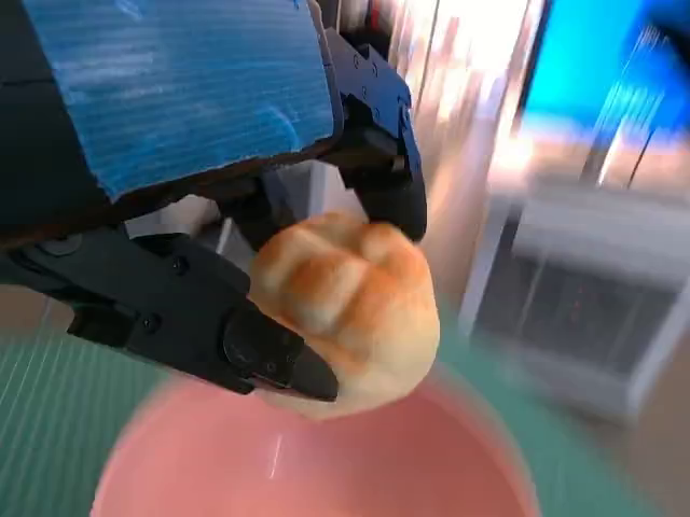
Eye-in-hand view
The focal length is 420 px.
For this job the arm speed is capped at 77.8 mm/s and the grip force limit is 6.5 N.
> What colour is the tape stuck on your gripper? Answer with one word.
Blue
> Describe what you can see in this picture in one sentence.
My black gripper, with blue tape on it, is holding a golden-topped bread roll above a round bowl on a green ridged surface, with a blurred room behind.
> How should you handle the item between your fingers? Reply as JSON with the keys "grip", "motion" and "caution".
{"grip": "light but steady", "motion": "move slowly and lower it gently before opening", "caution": "squeezing too hard could dent or crush it"}
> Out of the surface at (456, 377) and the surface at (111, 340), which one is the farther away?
Farther: the surface at (456, 377)
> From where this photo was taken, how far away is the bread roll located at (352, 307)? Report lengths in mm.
Its depth is about 129 mm.
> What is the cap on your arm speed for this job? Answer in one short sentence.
My arm speed is capped at 77.8 mm/s.
